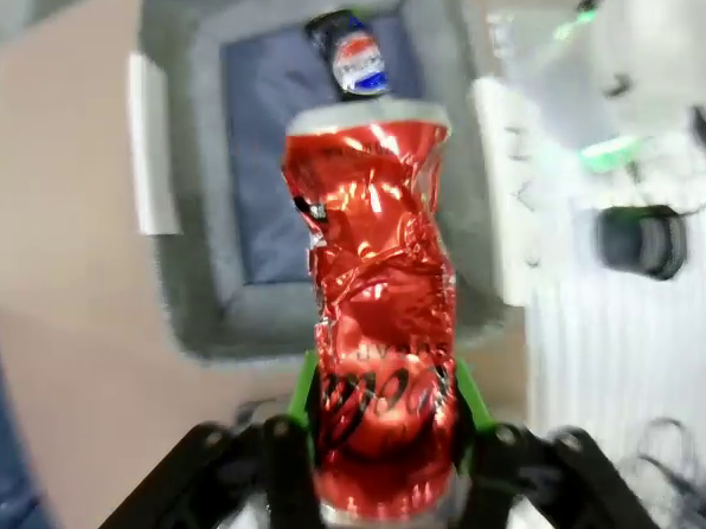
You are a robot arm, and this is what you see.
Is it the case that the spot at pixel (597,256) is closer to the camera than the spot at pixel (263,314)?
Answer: No
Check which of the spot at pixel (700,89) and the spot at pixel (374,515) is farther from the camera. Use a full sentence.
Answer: Between the spot at pixel (700,89) and the spot at pixel (374,515), the more distant from the lens is the spot at pixel (700,89).
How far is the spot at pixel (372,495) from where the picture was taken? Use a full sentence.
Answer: Looking through the camera, the spot at pixel (372,495) is about 11.9 cm away.
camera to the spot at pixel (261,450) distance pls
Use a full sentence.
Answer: In this image, the depth of the spot at pixel (261,450) is roughly 10.1 cm.
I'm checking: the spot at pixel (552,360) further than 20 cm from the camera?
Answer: Yes
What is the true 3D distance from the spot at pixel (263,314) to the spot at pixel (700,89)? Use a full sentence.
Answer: From the spot at pixel (263,314) to the spot at pixel (700,89) it is 39.9 cm.
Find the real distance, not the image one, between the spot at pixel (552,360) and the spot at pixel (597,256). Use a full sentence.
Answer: The estimated distance from the spot at pixel (597,256) to the spot at pixel (552,360) is 13.7 cm.
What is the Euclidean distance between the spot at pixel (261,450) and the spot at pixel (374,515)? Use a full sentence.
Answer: The straight-line distance between the spot at pixel (261,450) and the spot at pixel (374,515) is 4.6 cm.
